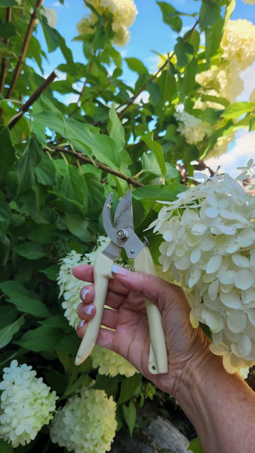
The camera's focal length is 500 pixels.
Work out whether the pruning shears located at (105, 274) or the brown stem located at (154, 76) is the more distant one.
The brown stem is farther.
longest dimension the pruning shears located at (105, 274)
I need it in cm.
I'd say 19.6 cm.
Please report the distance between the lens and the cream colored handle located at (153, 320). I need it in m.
It's roughly 0.518 m from the lens.
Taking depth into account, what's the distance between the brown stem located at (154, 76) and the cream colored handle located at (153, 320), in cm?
54.7 cm
